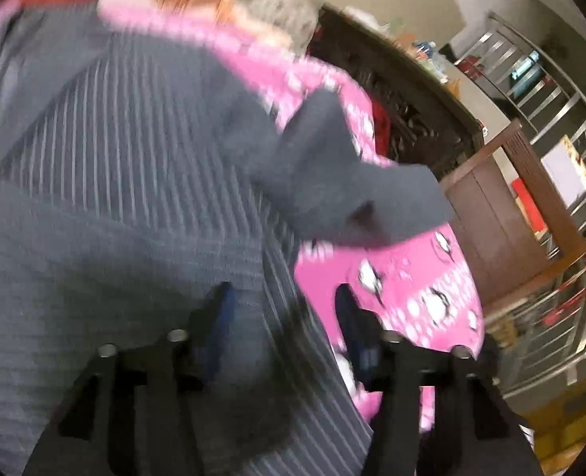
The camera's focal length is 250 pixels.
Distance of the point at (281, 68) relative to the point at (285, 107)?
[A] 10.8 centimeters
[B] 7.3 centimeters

A

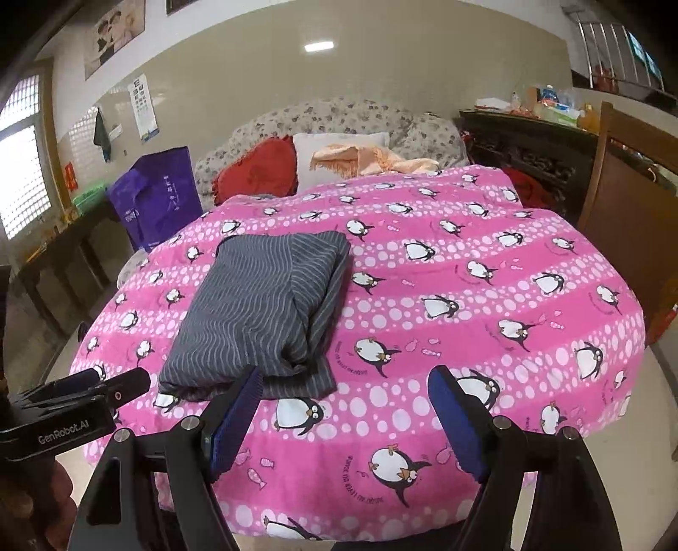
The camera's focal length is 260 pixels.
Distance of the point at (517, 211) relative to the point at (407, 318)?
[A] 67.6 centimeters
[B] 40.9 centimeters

B

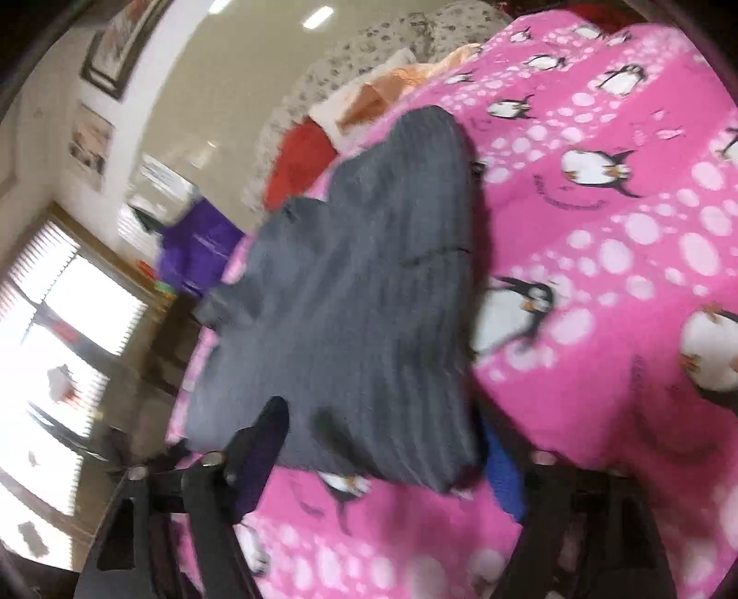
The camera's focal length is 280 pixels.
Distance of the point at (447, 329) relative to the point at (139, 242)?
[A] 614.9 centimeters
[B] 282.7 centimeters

B

